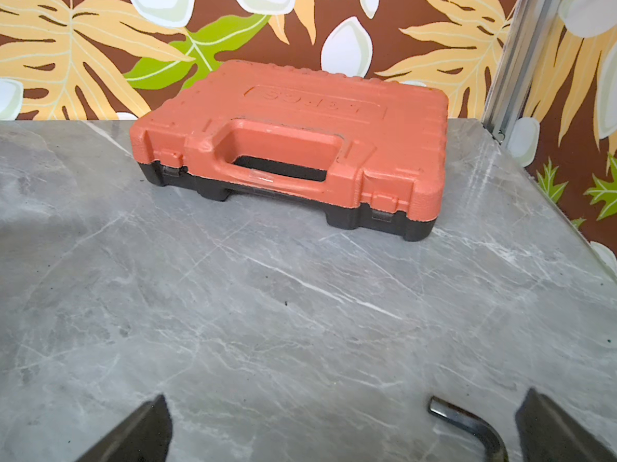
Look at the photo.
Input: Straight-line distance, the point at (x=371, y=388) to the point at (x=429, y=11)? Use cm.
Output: 40.4 cm.
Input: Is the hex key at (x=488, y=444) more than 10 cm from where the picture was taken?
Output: Yes.
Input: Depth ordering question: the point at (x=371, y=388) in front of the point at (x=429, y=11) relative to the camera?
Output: Yes.
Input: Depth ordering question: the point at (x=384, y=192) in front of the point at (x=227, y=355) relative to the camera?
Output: No.
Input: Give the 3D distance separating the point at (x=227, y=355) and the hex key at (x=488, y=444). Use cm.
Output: 15.1 cm.
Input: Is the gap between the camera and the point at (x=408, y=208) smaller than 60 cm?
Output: Yes.
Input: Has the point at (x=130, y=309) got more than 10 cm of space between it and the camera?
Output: Yes.
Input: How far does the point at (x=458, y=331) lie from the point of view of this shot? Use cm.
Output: 22.5 cm.
